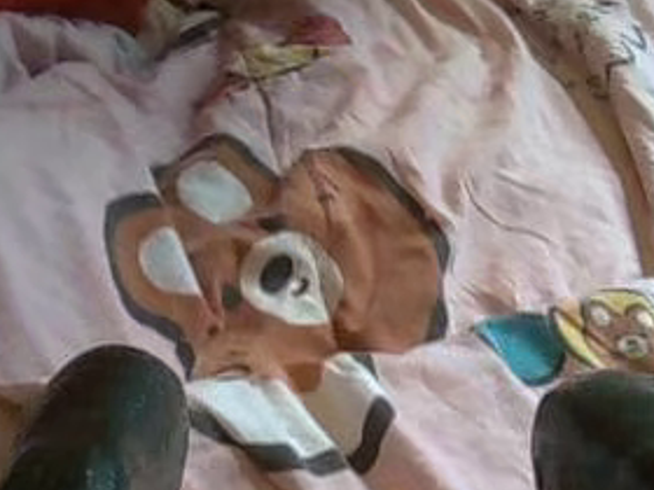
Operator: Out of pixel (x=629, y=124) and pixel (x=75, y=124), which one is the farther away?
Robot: Pixel (x=629, y=124) is further away.
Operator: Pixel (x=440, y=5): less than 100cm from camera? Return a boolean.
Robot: true
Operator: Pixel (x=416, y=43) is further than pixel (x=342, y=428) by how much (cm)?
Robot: Roughly 31.5cm.
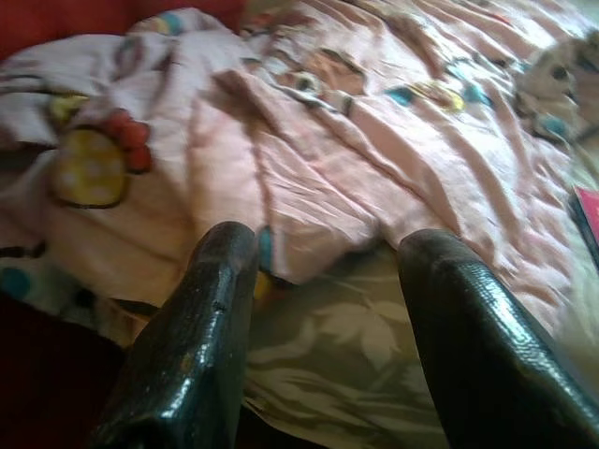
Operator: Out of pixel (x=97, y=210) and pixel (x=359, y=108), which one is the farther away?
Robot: Pixel (x=359, y=108) is further away.
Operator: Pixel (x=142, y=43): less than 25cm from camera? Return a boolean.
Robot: false
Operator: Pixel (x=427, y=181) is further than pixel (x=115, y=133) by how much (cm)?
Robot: Roughly 5.1cm.
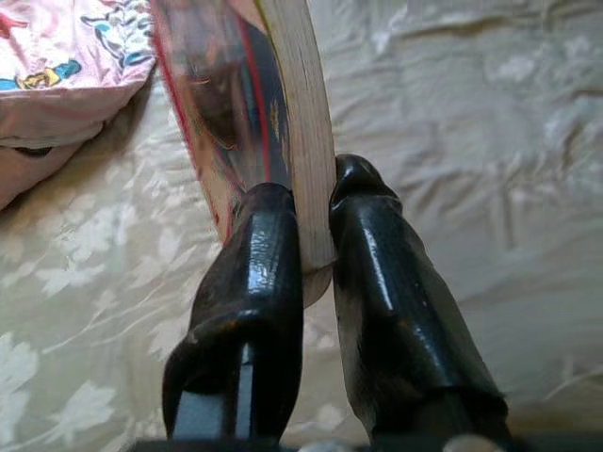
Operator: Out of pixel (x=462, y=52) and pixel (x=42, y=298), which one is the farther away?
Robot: Pixel (x=462, y=52) is further away.
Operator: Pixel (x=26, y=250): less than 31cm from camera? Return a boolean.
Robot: false
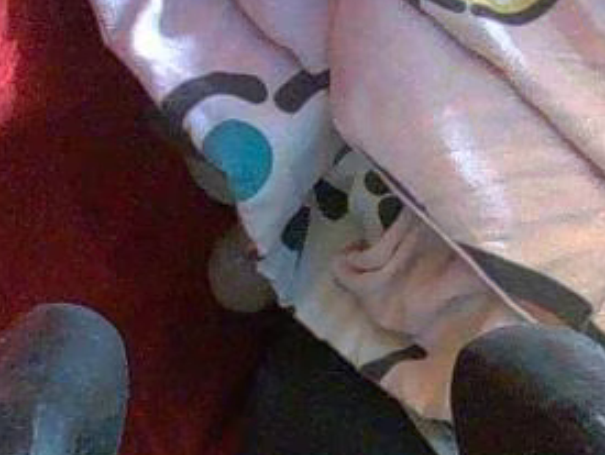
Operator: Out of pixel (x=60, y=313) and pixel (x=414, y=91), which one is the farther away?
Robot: Pixel (x=414, y=91) is further away.
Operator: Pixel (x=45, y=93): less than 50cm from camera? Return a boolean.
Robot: true
